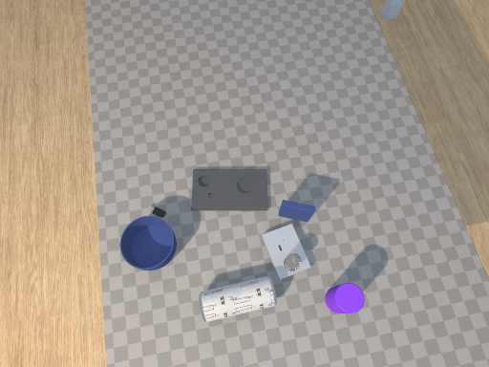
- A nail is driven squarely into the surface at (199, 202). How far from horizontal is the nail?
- Around 90°.
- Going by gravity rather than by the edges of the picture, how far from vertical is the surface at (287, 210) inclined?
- Around 1°.
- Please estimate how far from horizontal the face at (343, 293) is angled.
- Around 0°.
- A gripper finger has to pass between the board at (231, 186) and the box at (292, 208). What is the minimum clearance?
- Around 2.3cm.
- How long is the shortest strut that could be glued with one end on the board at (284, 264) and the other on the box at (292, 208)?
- Around 1.3cm.
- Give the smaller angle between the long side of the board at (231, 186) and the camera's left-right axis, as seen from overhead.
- Around 0°.
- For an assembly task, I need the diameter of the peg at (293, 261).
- Around 2.9cm.
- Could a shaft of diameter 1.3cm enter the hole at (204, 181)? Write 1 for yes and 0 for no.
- 1
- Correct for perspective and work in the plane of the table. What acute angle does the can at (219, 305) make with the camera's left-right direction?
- Around 13°.
